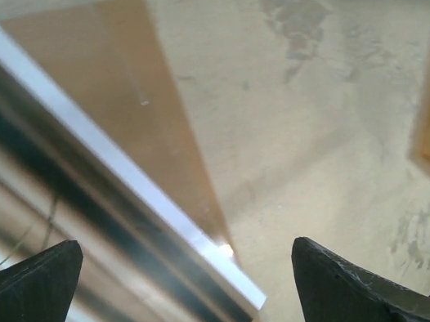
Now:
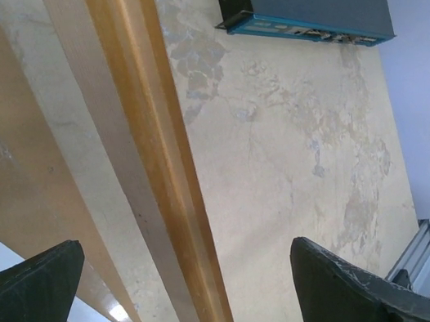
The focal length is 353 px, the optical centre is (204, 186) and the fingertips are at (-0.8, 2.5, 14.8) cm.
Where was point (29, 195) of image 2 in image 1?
[158, 133]
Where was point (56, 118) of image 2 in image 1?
[179, 73]
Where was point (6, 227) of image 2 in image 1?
[141, 155]
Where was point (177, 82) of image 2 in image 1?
[279, 43]
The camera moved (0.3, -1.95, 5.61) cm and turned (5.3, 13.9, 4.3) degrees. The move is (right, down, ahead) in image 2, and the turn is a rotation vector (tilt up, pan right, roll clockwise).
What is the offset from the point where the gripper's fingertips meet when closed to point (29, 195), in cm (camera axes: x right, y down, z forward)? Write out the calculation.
Match in image 1: (158, 133)
Lens distortion: small
Without the rotation = (158, 133) rotated by (-5.3, -13.9, -4.3) degrees = (64, 171)
Disparity in x = 64 - 29 = 35 px
Pixels from centre = 64 - 204 = -140 px
Depth = (focal length × move right - pixels from centre × move ahead) / disparity = (353 × 0.3 - (-140) × 5.61) / 35 = (105.9 - (-785.4)) / 35 = 891.3 / 35 = 25.5 cm
Right of the camera ≈ -12.8 cm
Down from the camera ≈ 0.7 cm
From the fingertips = (right, down, depth) - fingertips = (-12.8, 0.7, 25.5) - (-0.8, 2.5, 14.8) = (-12.0, -1.8, 10.7) cm
Between the fingers? no
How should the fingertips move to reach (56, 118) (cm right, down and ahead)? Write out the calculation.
Match in image 1: (179, 73)
Lens distortion: small
Without the rotation = (179, 73) rotated by (-5.3, -13.9, -4.3) degrees = (84, 109)
Disparity in x = 84 - 56 = 28 px
Pixels from centre = 84 - 204 = -120 px
Depth = (focal length × move right - pixels from centre × move ahead) / disparity = (353 × 0.3 - (-120) × 5.61) / 28 = (105.9 - (-673.2)) / 28 = 779.1 / 28 = 27.8 cm
Right of the camera = (x - centre x) × depth / focal length = (56 - 204) × 27.8 / 353 = -11.7 cm
Down from the camera = (y - centre y) × depth / focal length = (118 - 186) × 27.8 / 353 = -5.4 cm
From the fingertips = (right, down, depth) - fingertips = (-11.7, -5.4, 27.8) - (-0.8, 2.5, 14.8) = (-10.9, -7.9, 13.0) cm
Between the fingers? no
